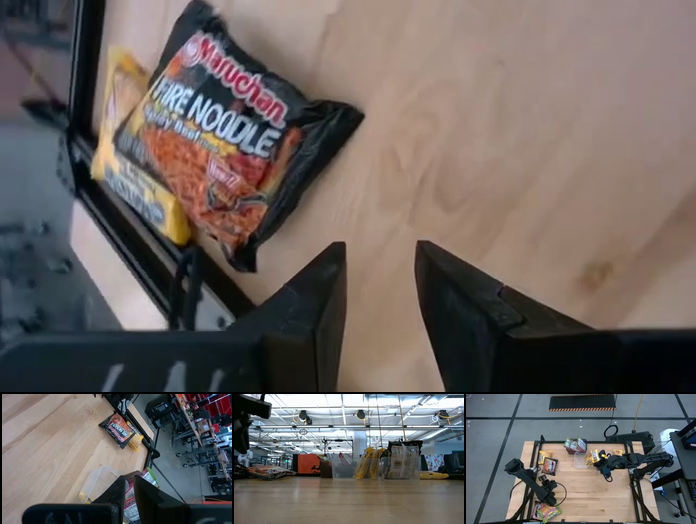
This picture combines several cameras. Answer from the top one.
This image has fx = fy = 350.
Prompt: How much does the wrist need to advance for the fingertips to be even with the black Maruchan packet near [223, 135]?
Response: Around 114mm forward.

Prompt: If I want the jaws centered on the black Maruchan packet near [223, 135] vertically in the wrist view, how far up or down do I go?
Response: That's 19mm up, gripper frame.

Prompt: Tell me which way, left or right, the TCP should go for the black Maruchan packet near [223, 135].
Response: The black Maruchan packet near [223, 135]? left.

